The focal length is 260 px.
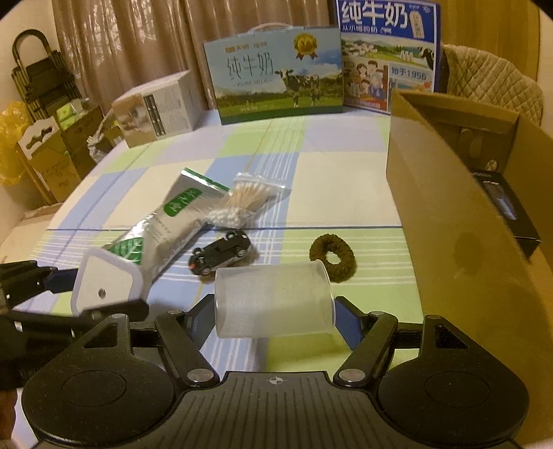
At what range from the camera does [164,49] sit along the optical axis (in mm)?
1109

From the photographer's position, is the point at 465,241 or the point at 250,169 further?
the point at 250,169

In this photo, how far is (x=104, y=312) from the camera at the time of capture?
131 mm

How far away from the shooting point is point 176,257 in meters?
0.281

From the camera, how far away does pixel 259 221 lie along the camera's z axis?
304 mm

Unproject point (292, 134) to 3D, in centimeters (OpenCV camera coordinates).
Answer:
(3.1, -19.7, 45.8)

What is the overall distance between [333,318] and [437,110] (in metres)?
0.284

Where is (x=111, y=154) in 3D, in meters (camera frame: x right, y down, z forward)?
(-0.426, -0.221, 0.551)

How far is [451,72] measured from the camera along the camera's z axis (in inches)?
15.74

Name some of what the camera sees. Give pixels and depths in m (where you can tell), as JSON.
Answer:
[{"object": "open brown cardboard box", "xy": [460, 207], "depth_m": 0.125}, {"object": "black toy car", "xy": [221, 252], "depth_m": 0.251}, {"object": "dark olive hair tie", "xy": [333, 257]}, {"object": "frosted translucent plastic cup", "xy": [273, 299], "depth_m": 0.136}]

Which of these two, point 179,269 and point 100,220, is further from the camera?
point 100,220

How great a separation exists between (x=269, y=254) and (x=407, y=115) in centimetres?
19.8

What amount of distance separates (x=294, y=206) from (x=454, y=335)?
26.0 cm

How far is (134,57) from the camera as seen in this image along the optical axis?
44.20 inches

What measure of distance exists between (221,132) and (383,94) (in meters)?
0.362

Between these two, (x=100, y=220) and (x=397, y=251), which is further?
(x=100, y=220)

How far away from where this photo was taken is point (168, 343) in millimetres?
71

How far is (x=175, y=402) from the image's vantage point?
0.046m
